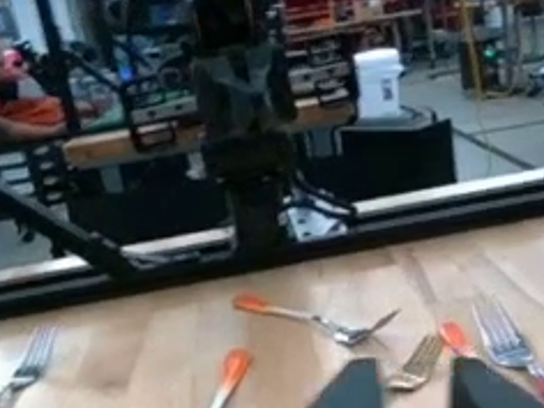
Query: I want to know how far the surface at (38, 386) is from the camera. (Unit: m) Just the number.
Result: 0.592
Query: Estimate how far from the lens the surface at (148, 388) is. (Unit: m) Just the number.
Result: 0.548
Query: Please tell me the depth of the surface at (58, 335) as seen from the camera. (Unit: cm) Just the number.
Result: 69.3
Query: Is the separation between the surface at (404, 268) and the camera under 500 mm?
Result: No.
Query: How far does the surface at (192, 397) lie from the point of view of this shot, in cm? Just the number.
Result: 52.1
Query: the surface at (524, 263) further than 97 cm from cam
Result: No.
